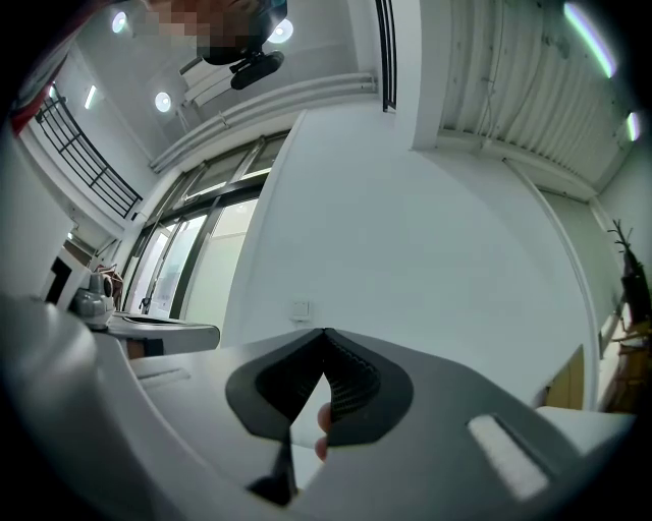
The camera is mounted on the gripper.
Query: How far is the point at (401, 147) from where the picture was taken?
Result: The estimated depth of the point at (401, 147) from the camera is 38.9 inches.
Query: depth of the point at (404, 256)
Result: Along the camera's viewing axis, the point at (404, 256) is 23.5 inches out.
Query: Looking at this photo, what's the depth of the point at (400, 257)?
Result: The distance from the camera to the point at (400, 257) comes out to 23.5 inches.
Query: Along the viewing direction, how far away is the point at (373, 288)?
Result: Along the camera's viewing axis, the point at (373, 288) is 22.2 inches out.
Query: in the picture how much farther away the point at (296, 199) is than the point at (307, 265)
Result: Depth-wise, the point at (296, 199) exceeds the point at (307, 265) by 8.0 inches.
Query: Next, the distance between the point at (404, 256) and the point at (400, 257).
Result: A string stretched from the point at (404, 256) to the point at (400, 257) would measure 0.7 inches.
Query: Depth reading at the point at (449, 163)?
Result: The scene depth at the point at (449, 163) is 32.9 inches.
